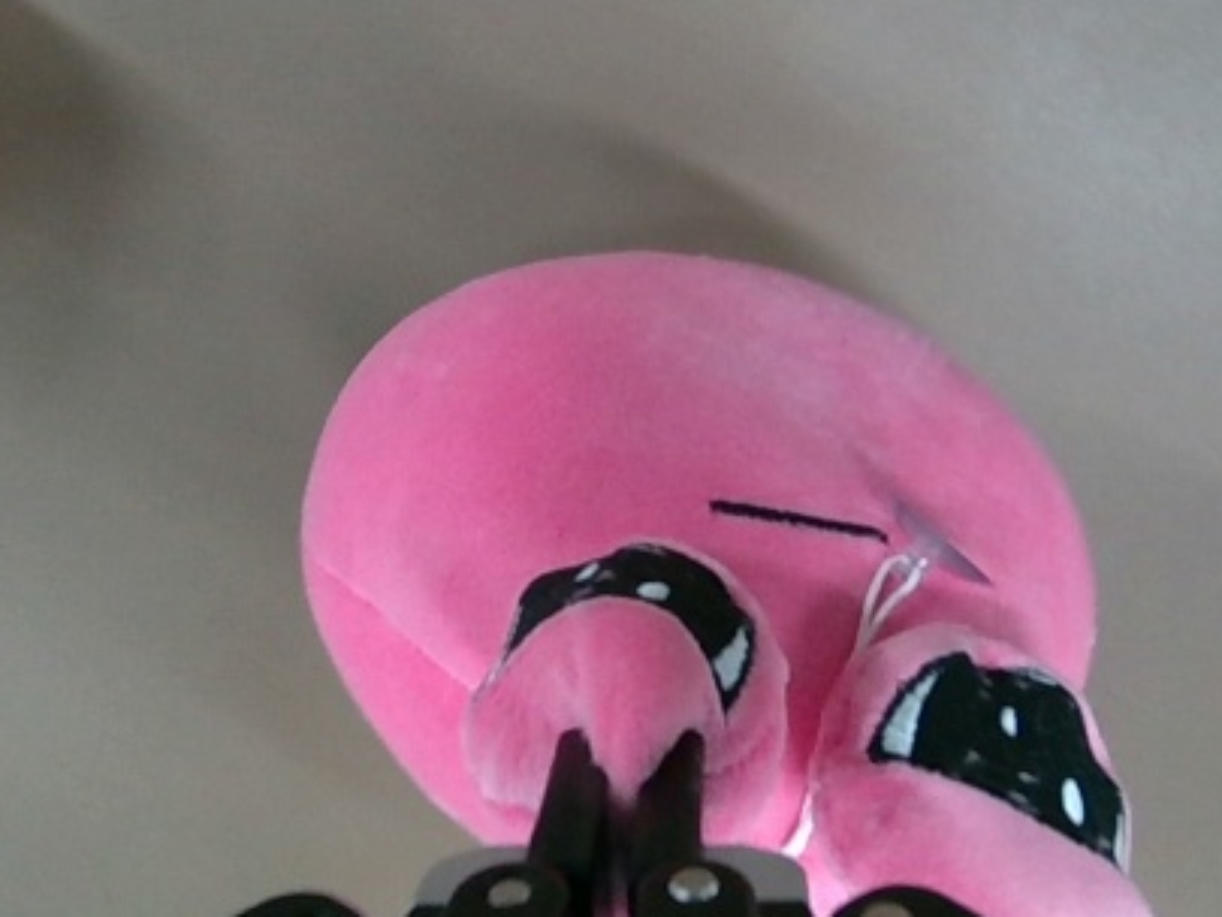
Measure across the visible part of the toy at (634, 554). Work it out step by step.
Actual span ≈ 21.3 cm
Opposite edges: (313, 479), (1088, 662)
Span in the image = sqrt((1088 - 313)^2 + (662 - 479)^2) = 796 px
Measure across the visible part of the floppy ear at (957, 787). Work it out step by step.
Actual span ≈ 4.9 cm
Opposite edges: (817, 754), (1128, 829)
Span in the image = sqrt((1128 - 817)^2 + (829 - 754)^2) = 320 px
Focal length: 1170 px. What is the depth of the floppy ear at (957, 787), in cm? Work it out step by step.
Distance = focal length * actual span / span in the image = 1170 * 4.9 / 320 = 17.9 cm
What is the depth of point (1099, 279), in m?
0.430
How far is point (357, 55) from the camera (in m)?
0.458
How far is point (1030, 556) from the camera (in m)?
0.261
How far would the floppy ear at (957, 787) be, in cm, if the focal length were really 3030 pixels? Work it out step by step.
Distance = focal length * actual span / span in the image = 3030 * 4.9 / 320 = 46.4 cm
